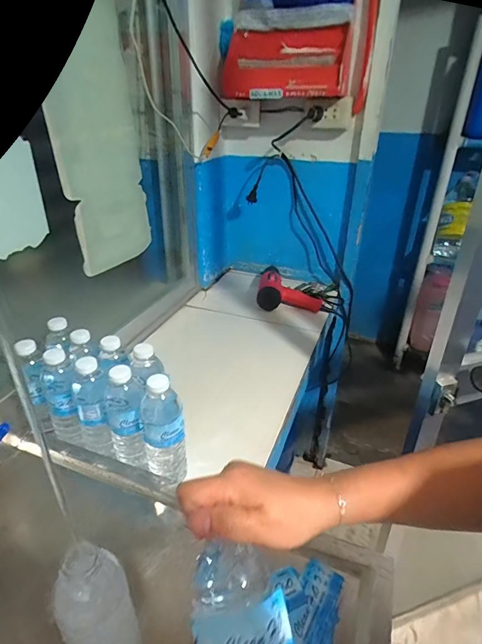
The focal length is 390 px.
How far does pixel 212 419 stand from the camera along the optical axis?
0.826 meters

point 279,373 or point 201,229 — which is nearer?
point 279,373

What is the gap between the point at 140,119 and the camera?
3.588 ft

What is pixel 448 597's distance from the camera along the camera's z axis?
1.296m

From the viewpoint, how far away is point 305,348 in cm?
97.2

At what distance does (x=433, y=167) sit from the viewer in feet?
6.384

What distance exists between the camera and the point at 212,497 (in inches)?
11.83

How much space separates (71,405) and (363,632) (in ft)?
1.654

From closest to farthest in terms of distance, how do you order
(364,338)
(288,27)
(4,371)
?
(4,371), (288,27), (364,338)

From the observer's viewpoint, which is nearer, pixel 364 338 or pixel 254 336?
pixel 254 336

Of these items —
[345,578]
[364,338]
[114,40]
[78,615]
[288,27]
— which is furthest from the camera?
[364,338]

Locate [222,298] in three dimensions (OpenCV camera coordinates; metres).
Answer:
(-0.056, -0.073, 1.189)

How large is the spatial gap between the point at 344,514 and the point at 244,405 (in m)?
0.555

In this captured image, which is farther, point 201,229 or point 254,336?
point 201,229

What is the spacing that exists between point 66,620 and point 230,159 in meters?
1.148

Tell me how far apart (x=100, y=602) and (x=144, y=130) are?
1119mm

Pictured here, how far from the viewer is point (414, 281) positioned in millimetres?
2367

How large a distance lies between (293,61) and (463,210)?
1219 mm

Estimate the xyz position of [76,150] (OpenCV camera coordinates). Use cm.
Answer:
(-30.4, -31.6, 71.3)

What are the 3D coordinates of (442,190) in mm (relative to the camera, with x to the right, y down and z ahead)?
(1029, -671, 1976)

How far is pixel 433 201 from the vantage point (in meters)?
2.023

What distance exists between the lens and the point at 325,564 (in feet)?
1.622

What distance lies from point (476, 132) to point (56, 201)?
1628 mm
